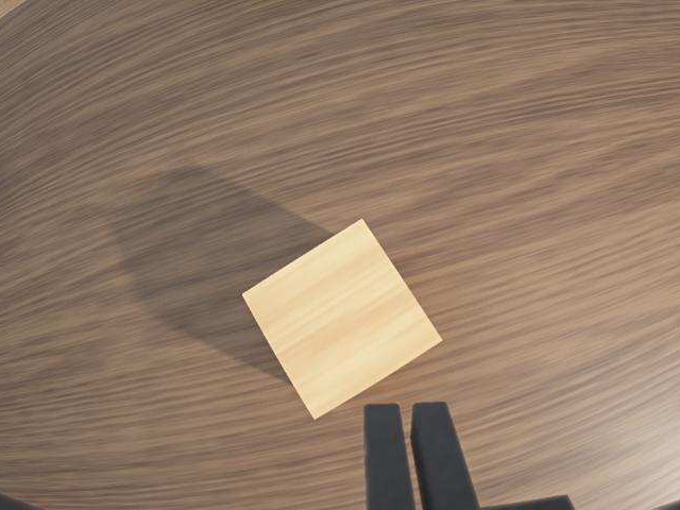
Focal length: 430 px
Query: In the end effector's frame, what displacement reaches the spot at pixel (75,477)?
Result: 17.4 cm left, 12.3 cm down, 7.8 cm forward
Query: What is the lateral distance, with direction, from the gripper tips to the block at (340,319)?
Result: 1.5 cm left
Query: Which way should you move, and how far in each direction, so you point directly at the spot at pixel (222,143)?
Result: 8.3 cm left, 5.0 cm up
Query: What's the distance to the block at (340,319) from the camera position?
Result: 14.8 cm
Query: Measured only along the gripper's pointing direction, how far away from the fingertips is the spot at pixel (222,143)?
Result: 16.8 cm
